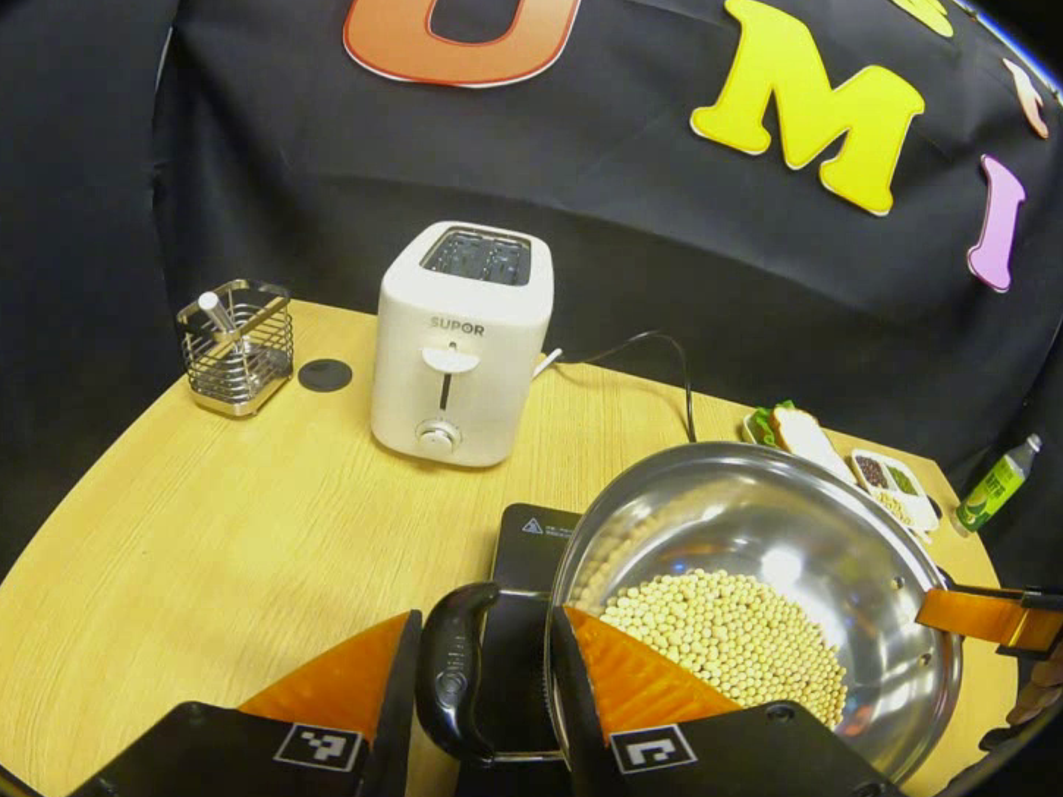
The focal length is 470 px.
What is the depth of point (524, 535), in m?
0.271
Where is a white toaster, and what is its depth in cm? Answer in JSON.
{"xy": [464, 315], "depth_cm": 27.7}
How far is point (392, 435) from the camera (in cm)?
34.5
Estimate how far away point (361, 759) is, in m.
0.061
